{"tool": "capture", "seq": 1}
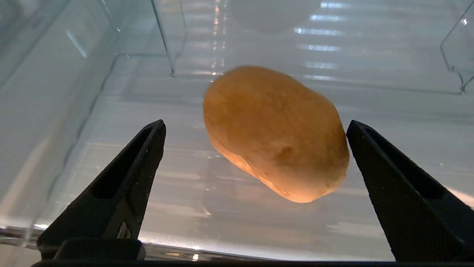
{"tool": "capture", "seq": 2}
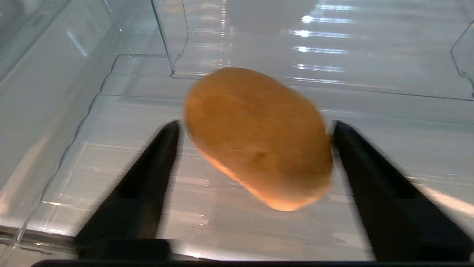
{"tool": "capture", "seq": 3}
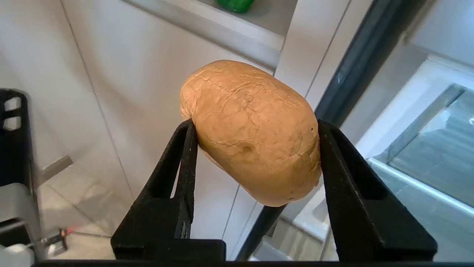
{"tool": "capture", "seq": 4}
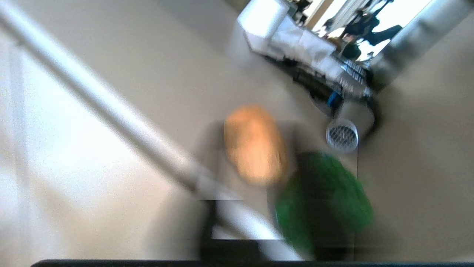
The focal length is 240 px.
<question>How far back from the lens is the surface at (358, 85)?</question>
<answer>Approximately 20.5 inches.</answer>
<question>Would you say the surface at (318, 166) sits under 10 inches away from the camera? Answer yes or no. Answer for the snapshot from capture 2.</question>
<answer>yes</answer>
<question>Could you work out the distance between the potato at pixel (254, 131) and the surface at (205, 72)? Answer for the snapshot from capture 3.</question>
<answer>Around 1.7 inches, point to point.</answer>
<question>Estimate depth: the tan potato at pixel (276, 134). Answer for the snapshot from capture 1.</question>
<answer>About 4.3 inches.</answer>
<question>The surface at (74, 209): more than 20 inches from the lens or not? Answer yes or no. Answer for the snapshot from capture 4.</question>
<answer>no</answer>
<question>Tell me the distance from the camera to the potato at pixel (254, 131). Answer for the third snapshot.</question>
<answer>4.0 inches or so.</answer>
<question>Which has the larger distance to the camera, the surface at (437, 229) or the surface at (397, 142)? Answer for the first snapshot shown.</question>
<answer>I'd go with the surface at (397, 142).</answer>
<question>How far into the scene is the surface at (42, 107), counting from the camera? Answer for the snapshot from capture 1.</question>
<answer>The surface at (42, 107) sits about 8.0 inches away.</answer>
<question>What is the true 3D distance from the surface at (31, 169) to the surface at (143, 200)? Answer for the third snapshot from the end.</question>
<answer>Around 7.2 inches, point to point.</answer>
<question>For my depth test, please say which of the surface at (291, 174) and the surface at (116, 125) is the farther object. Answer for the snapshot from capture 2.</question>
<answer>The surface at (116, 125) is further away.</answer>
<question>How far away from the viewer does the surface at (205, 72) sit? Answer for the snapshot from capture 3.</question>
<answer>About 4.8 inches.</answer>
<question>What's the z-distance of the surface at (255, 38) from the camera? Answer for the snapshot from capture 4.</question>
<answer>20.1 inches.</answer>
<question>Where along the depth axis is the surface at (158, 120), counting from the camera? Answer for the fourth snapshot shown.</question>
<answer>Roughly 9.8 inches.</answer>
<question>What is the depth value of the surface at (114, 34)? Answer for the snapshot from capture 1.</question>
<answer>Depth: 10.2 inches.</answer>
